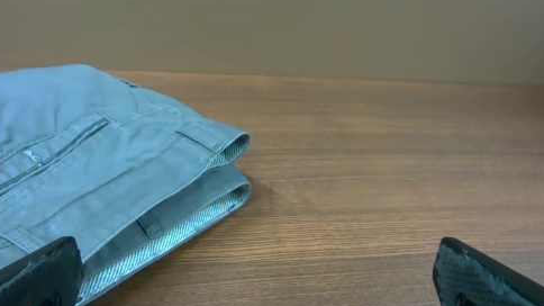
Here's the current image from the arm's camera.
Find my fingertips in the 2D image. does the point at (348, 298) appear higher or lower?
lower
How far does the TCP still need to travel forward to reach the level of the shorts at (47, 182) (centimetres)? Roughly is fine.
15 centimetres
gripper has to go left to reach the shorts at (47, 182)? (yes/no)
yes
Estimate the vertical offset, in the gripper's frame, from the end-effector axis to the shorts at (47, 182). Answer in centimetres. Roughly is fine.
down: 8 centimetres
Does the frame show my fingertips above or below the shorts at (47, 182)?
below
